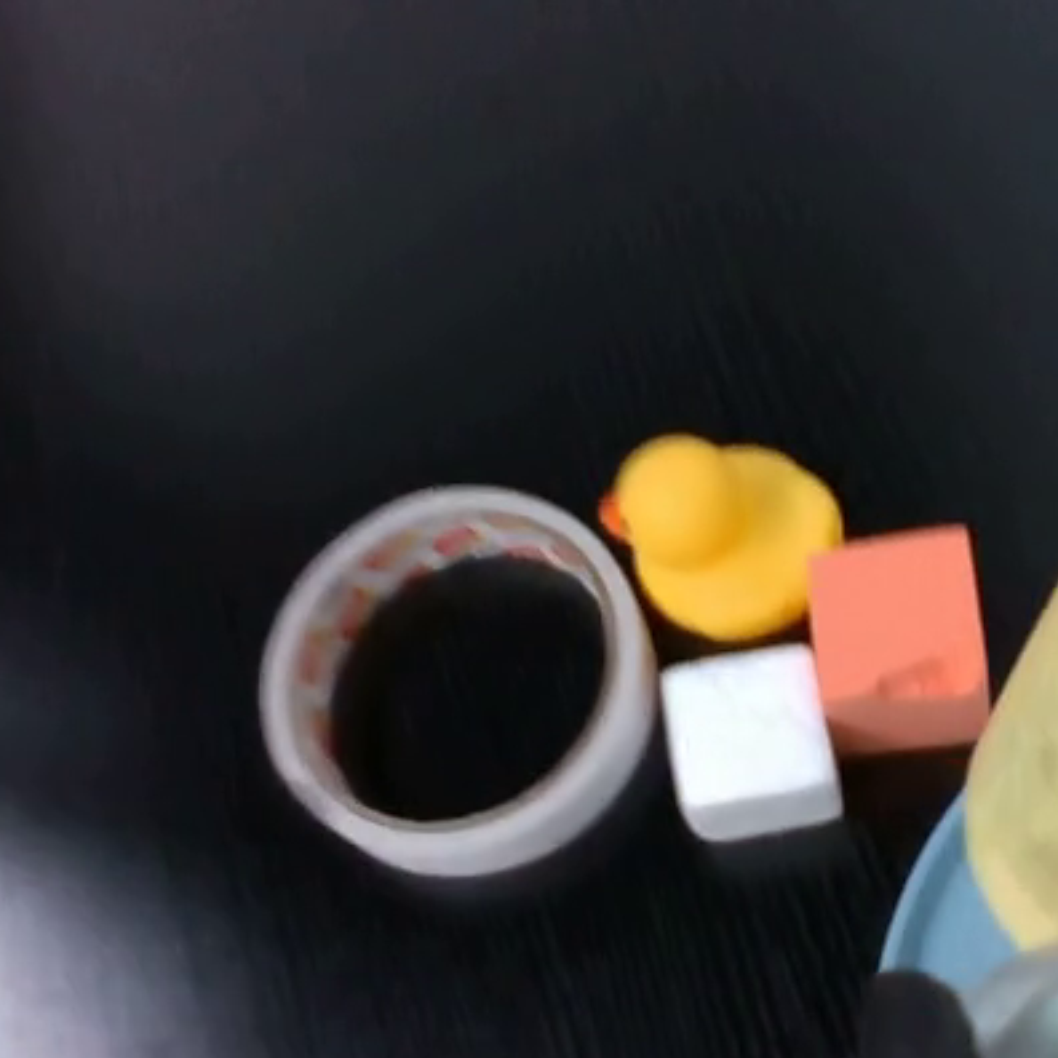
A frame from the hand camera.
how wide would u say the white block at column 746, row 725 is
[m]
0.036 metres
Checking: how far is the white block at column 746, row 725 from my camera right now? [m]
0.373 metres
